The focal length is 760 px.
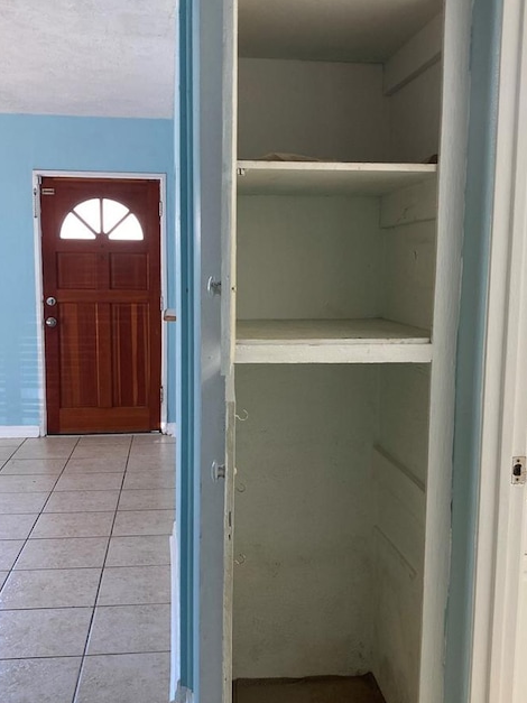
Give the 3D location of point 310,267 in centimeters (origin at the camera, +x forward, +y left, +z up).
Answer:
(211, -13, 23)

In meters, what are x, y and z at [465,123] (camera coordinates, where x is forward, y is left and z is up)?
(1.56, -0.41, 0.46)

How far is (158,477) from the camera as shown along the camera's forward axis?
476 cm

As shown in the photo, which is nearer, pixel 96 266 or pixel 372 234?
pixel 372 234

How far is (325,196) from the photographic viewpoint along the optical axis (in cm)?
210

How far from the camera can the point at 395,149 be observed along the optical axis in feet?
6.68

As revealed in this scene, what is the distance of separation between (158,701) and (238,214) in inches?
58.7

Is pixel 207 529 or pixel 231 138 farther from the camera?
pixel 207 529

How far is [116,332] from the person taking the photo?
5790 millimetres

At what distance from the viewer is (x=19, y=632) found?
9.02ft

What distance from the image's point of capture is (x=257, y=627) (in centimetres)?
224

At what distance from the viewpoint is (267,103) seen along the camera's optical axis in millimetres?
2033

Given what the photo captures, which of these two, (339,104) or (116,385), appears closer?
(339,104)

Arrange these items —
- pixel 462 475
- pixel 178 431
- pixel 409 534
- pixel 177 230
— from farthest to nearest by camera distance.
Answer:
pixel 178 431 > pixel 177 230 > pixel 409 534 > pixel 462 475

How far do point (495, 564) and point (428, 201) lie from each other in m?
0.80

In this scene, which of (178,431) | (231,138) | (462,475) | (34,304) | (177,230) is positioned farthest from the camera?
(34,304)

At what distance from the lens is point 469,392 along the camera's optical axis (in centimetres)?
159

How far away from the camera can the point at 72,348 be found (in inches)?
226

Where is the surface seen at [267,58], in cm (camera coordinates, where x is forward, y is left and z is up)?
(201, -1, 76)

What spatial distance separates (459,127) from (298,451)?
1.03 meters

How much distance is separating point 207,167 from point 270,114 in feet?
1.64

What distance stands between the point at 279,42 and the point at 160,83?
109 inches

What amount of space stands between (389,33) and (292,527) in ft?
4.42
